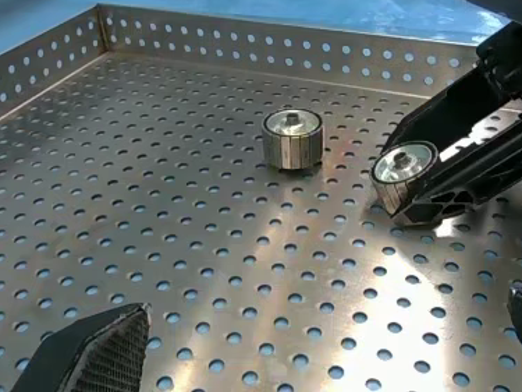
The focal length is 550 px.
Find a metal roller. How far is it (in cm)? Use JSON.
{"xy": [293, 131], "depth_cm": 30.0}
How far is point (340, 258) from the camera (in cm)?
26.2
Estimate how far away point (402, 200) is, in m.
0.27
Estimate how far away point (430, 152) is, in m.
0.27
